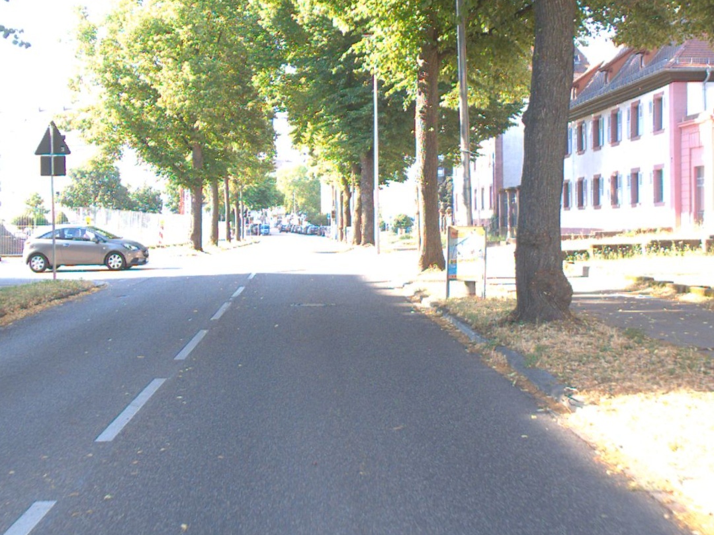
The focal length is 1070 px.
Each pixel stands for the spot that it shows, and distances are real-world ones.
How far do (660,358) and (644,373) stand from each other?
872 millimetres

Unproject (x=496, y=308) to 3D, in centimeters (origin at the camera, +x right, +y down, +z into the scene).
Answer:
(204, 57, 1578)

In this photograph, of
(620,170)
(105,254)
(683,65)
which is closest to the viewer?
(105,254)

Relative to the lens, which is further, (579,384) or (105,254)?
(105,254)

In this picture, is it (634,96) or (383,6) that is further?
(634,96)

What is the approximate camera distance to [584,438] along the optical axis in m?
7.56

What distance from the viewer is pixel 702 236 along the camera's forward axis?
123ft

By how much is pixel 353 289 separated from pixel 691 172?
83.5ft

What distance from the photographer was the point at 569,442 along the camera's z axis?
7.38 m

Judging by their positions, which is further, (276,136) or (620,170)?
(276,136)

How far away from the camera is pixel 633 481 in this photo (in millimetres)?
6325

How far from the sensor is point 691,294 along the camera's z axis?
57.5 feet

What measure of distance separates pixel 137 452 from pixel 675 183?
40.3 m

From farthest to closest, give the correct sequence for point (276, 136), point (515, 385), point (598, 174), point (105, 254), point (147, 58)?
point (276, 136)
point (598, 174)
point (147, 58)
point (105, 254)
point (515, 385)

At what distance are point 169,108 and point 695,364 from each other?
3851 cm

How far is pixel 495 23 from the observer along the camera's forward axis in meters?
22.9

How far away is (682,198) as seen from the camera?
1743 inches

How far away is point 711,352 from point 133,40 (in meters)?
40.0

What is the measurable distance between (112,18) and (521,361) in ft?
137

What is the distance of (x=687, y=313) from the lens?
15.0 metres

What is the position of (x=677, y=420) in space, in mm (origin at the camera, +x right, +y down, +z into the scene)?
(2162, 982, 7343)

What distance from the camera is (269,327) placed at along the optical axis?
1505 centimetres

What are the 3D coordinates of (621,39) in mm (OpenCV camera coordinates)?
(4880, -4012, 19667)
